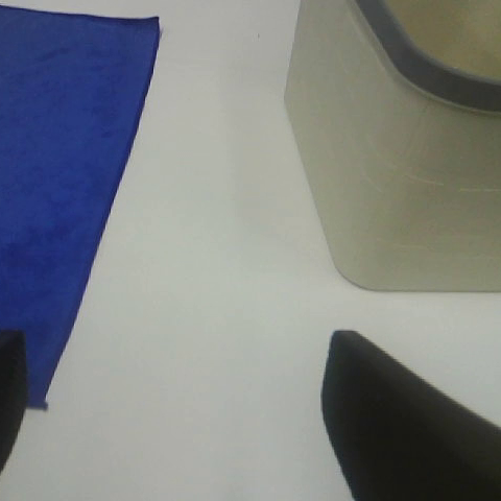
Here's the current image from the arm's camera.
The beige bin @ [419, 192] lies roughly 17.4 cm from the fingertips.
